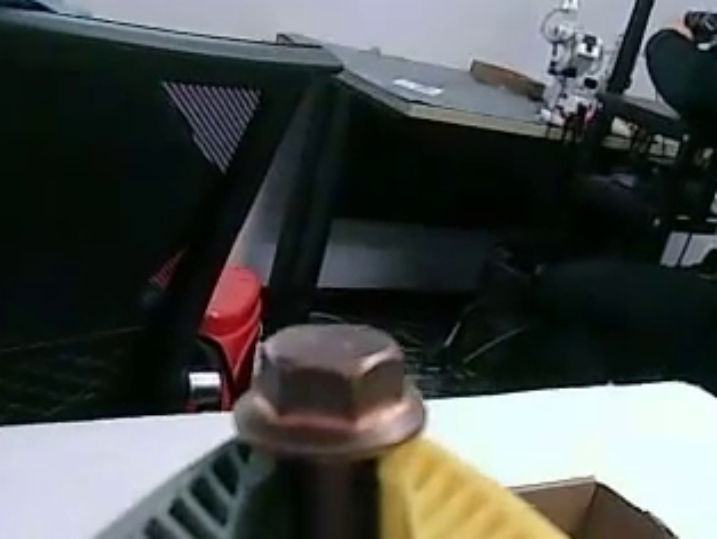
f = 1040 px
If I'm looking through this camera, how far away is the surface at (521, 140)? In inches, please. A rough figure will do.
90 in

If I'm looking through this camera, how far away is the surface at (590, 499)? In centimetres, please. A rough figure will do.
47 cm

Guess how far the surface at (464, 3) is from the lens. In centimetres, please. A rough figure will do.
266 cm

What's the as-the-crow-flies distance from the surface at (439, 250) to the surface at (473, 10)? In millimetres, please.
733 mm

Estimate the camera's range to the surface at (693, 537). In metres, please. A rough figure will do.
0.54 m

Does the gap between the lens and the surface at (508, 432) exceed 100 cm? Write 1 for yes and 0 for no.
0

